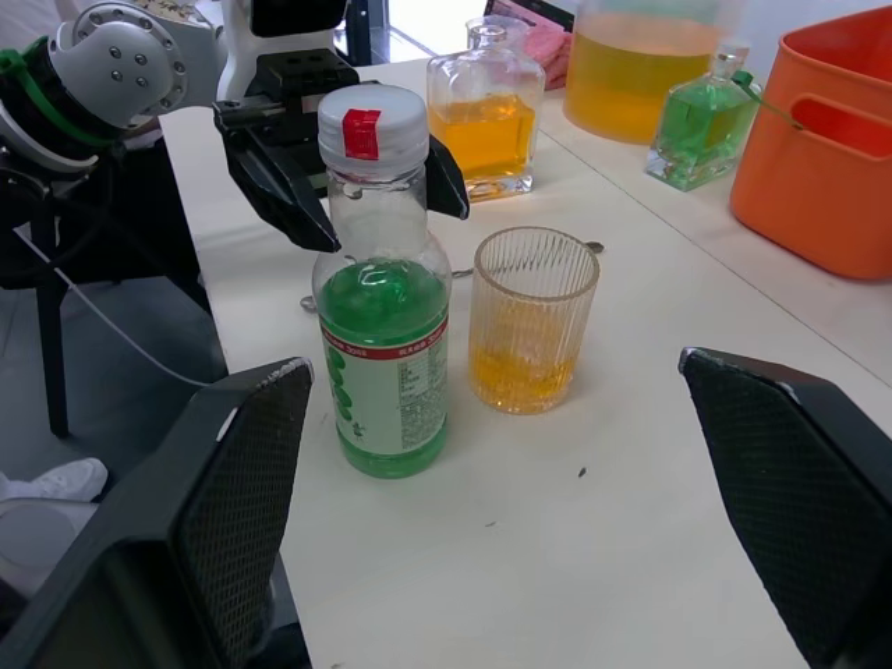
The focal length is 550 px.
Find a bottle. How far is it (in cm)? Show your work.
Pixel: (382, 289)
Edges: (312, 280), (450, 280)
Span in the image = 450 - 312 = 138 px
True span ≈ 5.8 cm
Distance = focal length × true span / span in the image = 550 × 5.8 / 138 = 23.1 cm
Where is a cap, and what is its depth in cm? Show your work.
Pixel: (372, 124)
Edges: (319, 130), (428, 130)
Span in the image = 428 - 319 = 109 px
True span ≈ 3.7 cm
Distance = focal length × true span / span in the image = 550 × 3.7 / 109 = 18.7 cm
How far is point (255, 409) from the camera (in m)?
0.077
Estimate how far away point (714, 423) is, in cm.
9.3
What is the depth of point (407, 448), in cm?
28.3
